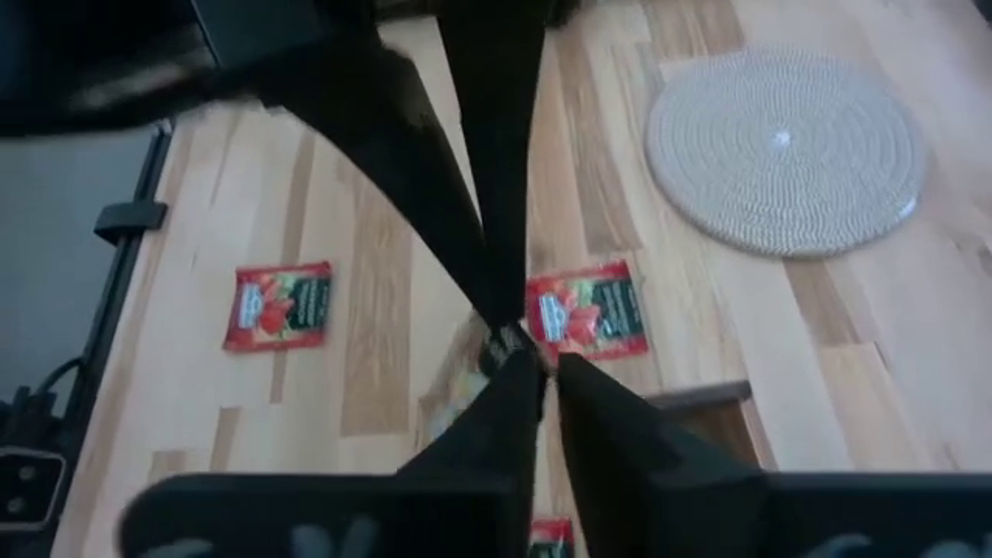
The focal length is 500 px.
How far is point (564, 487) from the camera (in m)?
0.300
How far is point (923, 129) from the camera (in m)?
0.379
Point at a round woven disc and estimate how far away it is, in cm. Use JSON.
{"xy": [786, 149], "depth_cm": 37.6}
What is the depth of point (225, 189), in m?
0.431
